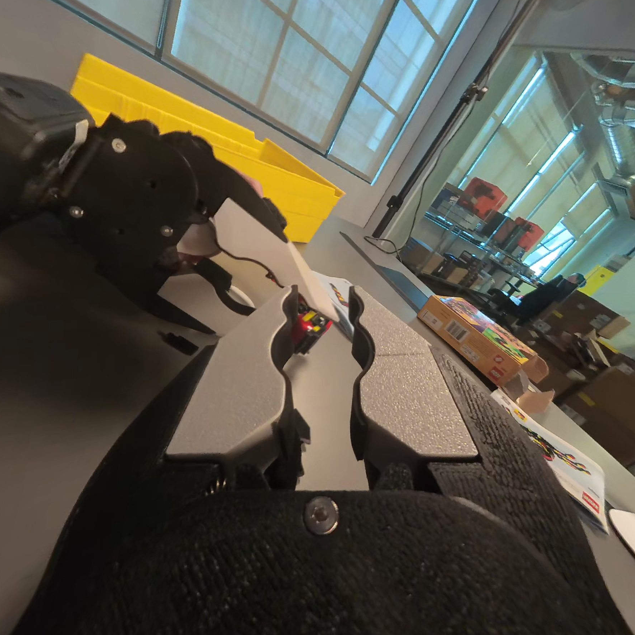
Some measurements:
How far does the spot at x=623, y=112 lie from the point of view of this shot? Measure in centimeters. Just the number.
308.4
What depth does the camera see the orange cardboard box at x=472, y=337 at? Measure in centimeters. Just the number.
42.0
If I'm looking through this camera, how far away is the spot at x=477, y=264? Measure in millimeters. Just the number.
4204
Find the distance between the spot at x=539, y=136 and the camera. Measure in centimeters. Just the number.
400.8
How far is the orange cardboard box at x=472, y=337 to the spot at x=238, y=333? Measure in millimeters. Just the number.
409
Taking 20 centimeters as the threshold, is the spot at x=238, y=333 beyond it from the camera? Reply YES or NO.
NO
